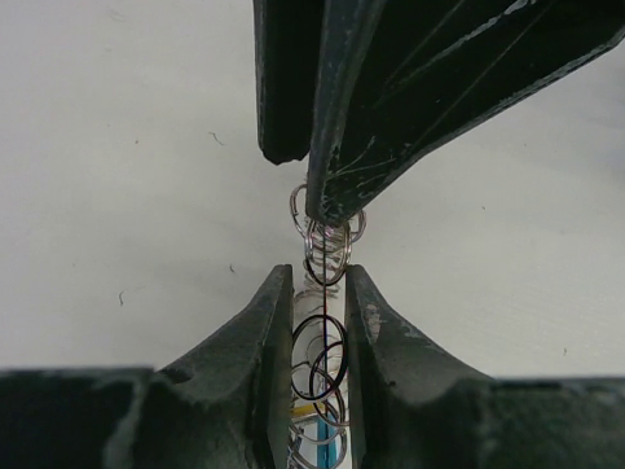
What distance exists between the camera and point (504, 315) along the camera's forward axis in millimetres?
304

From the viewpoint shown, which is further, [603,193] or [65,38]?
[65,38]

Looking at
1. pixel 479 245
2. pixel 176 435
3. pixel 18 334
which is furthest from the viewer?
pixel 479 245

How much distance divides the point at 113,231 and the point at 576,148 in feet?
1.112

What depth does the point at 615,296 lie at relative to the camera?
0.312 m

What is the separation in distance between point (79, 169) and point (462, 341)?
28.2 cm

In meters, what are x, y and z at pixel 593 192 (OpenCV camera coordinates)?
(0.201, -0.030, 0.352)

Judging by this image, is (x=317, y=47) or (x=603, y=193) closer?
(x=317, y=47)

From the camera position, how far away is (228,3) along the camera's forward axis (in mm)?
460

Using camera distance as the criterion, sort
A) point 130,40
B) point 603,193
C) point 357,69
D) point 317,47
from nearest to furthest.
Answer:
point 357,69, point 317,47, point 603,193, point 130,40

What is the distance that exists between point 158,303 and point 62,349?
57mm

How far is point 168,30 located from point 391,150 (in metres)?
0.391

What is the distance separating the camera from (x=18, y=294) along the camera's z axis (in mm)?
309

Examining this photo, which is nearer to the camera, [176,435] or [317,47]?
[176,435]

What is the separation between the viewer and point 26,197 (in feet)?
1.135

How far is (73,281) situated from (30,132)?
137 mm

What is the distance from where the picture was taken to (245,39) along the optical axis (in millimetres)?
433

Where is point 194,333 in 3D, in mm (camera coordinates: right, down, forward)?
(-68, 57, 297)

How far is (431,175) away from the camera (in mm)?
358

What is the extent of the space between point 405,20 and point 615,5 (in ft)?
0.140

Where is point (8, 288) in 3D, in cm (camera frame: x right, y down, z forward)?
(-18.5, 3.2, 31.1)

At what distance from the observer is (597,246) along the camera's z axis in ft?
1.081

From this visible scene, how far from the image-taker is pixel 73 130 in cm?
37.7
